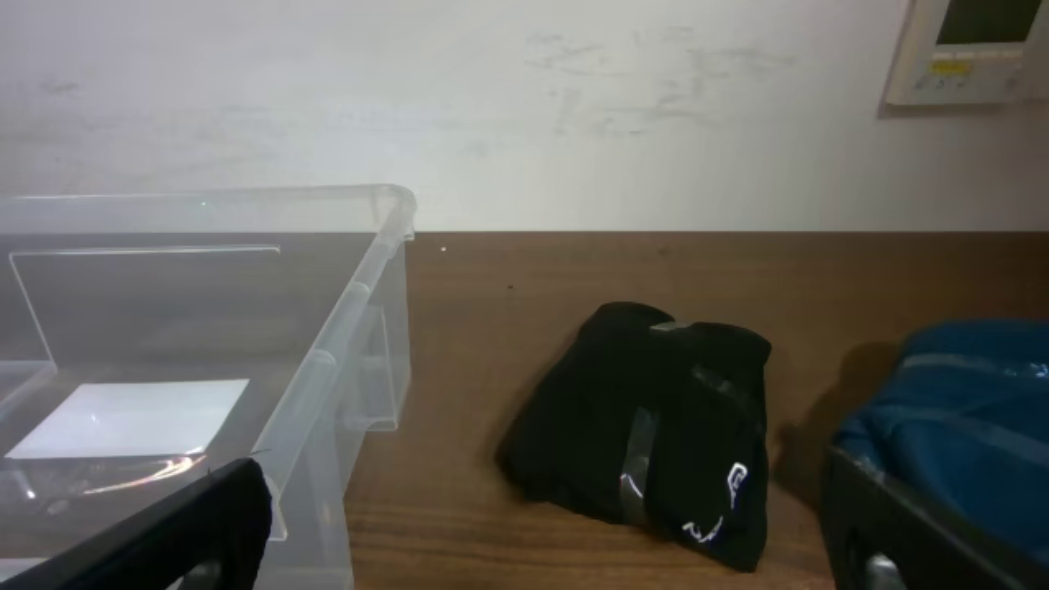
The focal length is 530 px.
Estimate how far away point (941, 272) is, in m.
0.53
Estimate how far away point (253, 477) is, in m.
0.09
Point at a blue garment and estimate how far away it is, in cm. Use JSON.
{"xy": [948, 428], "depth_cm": 26.4}
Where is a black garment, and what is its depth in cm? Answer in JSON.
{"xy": [646, 366], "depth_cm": 31.4}
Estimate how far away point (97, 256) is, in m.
0.37
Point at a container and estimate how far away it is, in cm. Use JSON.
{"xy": [205, 308], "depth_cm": 38.9}
